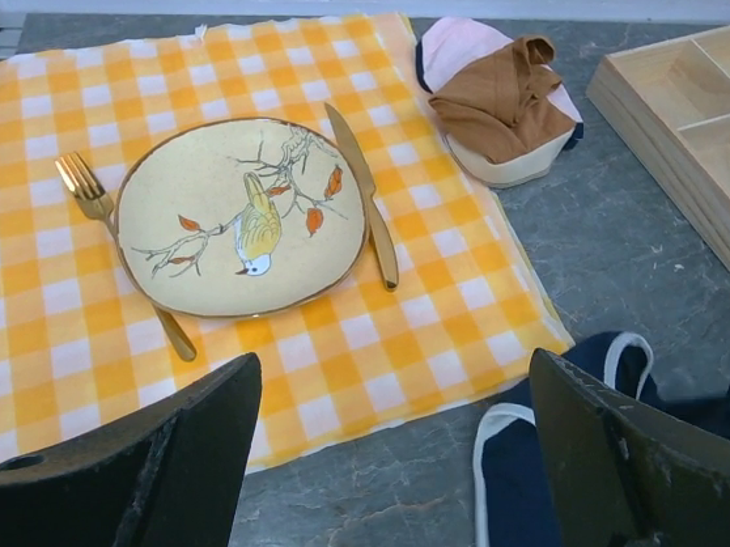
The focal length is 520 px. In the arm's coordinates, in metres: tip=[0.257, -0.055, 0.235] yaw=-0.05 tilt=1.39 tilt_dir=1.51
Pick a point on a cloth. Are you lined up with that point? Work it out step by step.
Cloth: at (72, 351)
Going straight down, the gripper lands at: (366, 493)
Error right in the image ≈ -0.215 m
Error up in the image ≈ 0.090 m
Image right, in the arm's axes = (cos(yaw), sin(yaw)) = (cos(-0.05), sin(-0.05)) = (0.999, -0.050)
Image up, in the arm's axes = (-sin(yaw), cos(yaw)) = (0.050, 0.999)
Move = error right · image right + error up · image up = -0.215 · (0.999, -0.050) + 0.090 · (0.050, 0.999) = (-0.210, 0.101) m
New position = tip + move = (0.257, -0.055) + (-0.210, 0.101) = (0.047, 0.046) m
Distance to move = √((-0.210)² + 0.101²) = 0.233 m
Lined up (within 0.02 m)? 0.233 ≥ 0.02, so no
